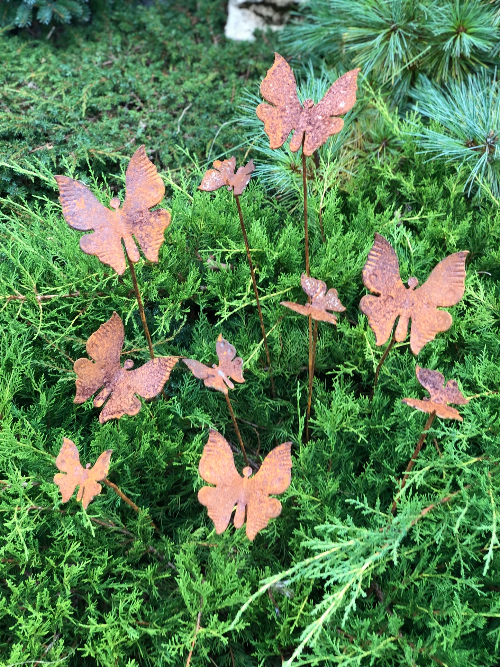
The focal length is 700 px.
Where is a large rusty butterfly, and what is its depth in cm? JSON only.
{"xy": [118, 217], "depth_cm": 71.9}
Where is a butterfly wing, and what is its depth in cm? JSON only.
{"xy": [141, 205], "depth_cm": 72.4}
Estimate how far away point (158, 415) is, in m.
0.89
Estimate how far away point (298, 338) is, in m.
0.97
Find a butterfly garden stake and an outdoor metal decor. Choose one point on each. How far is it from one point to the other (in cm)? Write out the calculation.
Butterfly garden stake: at (304, 128), depth ~ 73.4 cm
Outdoor metal decor: at (238, 189), depth ~ 76.7 cm
Difference in the image plane ~ 9.0 cm
Depth difference = 76.7 - 73.4 = 3.3 cm
Distance = sqrt(difference in the image plane**2 + depth difference**2) = sqrt(9.0**2 + 3.3**2) = 9.6 cm
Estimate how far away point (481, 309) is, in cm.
96.6
